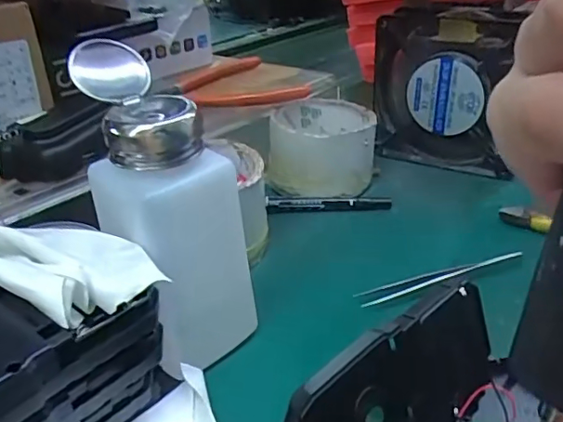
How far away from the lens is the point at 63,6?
520mm

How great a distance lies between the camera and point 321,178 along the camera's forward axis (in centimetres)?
39.7

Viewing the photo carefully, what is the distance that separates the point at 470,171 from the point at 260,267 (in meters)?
0.201

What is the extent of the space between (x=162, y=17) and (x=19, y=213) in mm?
238

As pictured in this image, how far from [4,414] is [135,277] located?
6.4 cm

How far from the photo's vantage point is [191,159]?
0.224m

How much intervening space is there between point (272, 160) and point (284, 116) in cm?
4.8

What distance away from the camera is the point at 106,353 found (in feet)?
0.642

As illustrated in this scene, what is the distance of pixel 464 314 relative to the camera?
0.217 meters

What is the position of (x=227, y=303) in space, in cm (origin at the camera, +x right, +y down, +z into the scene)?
(-2.7, 4.5, 26.6)

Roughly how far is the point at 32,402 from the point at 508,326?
10.04 inches

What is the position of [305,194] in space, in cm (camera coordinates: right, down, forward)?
(1.8, -1.2, 40.0)

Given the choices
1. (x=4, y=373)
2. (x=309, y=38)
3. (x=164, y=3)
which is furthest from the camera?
(x=309, y=38)

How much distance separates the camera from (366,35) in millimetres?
671

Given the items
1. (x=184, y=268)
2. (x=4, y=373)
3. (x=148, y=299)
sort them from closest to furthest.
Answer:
(x=4, y=373), (x=148, y=299), (x=184, y=268)

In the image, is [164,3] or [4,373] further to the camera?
[164,3]

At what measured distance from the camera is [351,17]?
68.4 cm

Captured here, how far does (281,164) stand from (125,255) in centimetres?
19.8

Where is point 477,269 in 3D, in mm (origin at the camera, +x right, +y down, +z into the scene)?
(115, 34, 316)

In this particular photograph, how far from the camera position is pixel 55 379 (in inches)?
7.08

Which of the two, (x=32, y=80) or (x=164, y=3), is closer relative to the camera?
(x=32, y=80)

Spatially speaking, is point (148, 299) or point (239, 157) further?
point (239, 157)

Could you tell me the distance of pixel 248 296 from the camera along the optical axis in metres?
0.277
